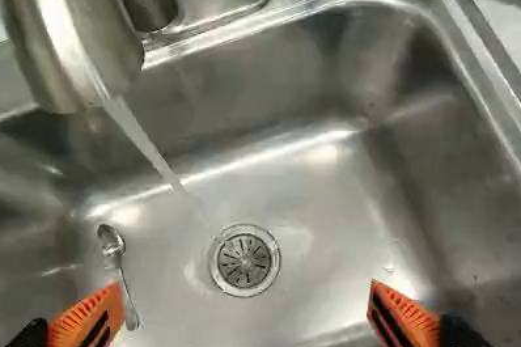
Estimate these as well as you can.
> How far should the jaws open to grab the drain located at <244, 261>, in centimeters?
That'd be about 11.1 centimeters.
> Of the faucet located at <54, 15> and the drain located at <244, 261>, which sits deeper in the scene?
That would be the drain.
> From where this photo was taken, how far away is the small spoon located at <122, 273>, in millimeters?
Close to 504 millimeters.
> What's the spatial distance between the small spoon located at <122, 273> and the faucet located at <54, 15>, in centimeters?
Estimated: 44.2 centimeters.
